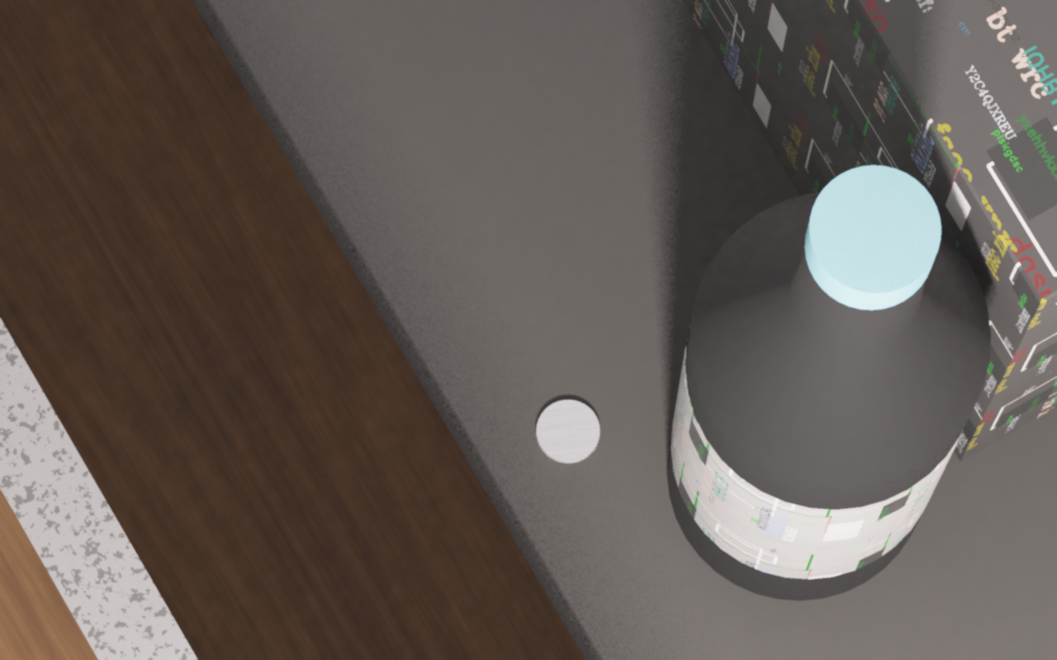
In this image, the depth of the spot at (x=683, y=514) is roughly 1.3 m.
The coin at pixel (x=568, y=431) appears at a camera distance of 1.3 m.
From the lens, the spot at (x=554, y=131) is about 1.4 m away.
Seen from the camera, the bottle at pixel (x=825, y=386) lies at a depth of 1.1 m.
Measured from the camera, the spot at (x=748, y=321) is 1.1 m away.
